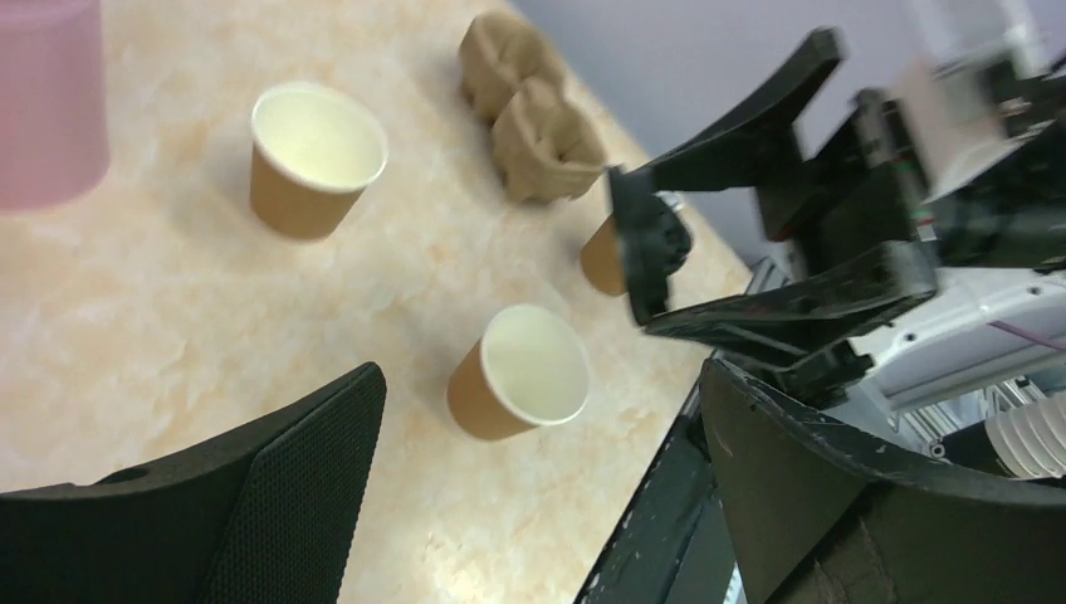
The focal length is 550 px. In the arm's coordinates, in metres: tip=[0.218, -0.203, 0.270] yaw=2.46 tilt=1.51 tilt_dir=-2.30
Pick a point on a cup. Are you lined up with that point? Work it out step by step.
Cup: pixel (319, 144)
Where the gripper would land if lowered straight down: (325, 547)
Offset right in the image ≈ -0.077 m
Offset up in the image ≈ 0.253 m
Image right, in the arm's axes = (cos(yaw), sin(yaw)) = (cos(2.46), sin(2.46)) = (-0.777, 0.630)
Image up, in the arm's axes = (-sin(yaw), cos(yaw)) = (-0.630, -0.777)
Move = offset right · image right + offset up · image up = -0.077 · (-0.777, 0.630) + 0.253 · (-0.630, -0.777) = (-0.100, -0.245) m
Target = tip + move = (0.218, -0.203) + (-0.100, -0.245) = (0.118, -0.448) m
Length of the move = √((-0.100)² + (-0.245)²) = 0.265 m
Lined up (within 0.02 m)? 0.265 ≥ 0.02, so no
